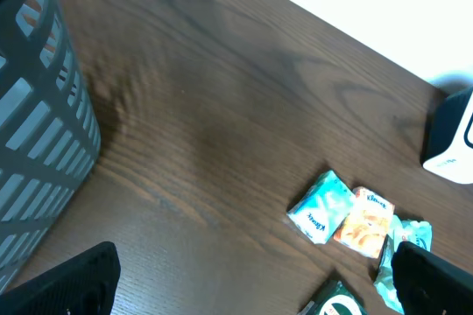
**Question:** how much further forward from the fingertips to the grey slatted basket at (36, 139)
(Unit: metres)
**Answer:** approximately 0.082 m

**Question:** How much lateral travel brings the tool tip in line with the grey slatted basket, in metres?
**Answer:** left 0.127 m

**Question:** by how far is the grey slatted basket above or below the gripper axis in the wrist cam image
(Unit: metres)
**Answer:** up 0.009 m

